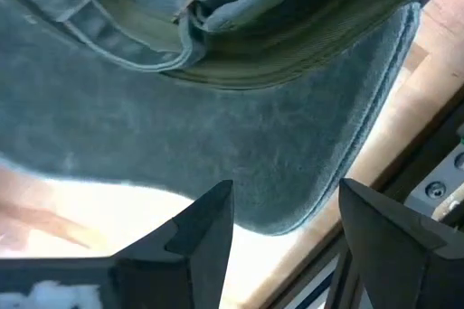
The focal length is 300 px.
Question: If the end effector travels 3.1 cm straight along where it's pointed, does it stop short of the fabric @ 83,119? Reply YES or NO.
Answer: YES

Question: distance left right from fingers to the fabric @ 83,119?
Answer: Laterally, the fabric @ 83,119 lies away from the gripper tips by 104 mm left.

